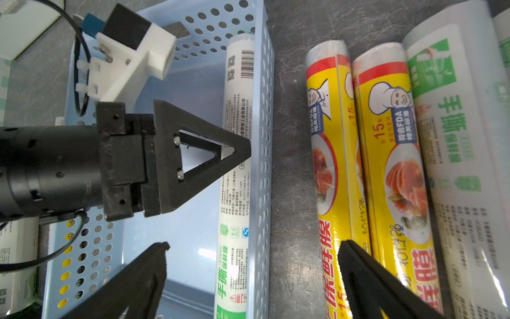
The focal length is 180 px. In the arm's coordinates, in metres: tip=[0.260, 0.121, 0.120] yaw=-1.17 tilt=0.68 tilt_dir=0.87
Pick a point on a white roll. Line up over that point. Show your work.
White roll: pixel (459, 80)
Going straight down, the gripper lands at: (286, 216)
Error right in the image ≈ 0.130 m
Error up in the image ≈ 0.104 m
Image right, in the arm's axes = (cos(yaw), sin(yaw)) = (cos(-1.17), sin(-1.17)) = (0.390, -0.921)
Image up, in the arm's axes = (-sin(yaw), cos(yaw)) = (0.921, 0.390)
Move = error right * image right + error up * image up = 0.130 * (0.390, -0.921) + 0.104 * (0.921, 0.390) = (0.146, -0.079) m
Goal = tip + move = (0.260, 0.121) + (0.146, -0.079) = (0.406, 0.042) m
Length of the move = sqrt(0.146^2 + (-0.079)^2) = 0.166 m
Lined up before the move (within 0.02 m)? 0.166 >= 0.02, so no
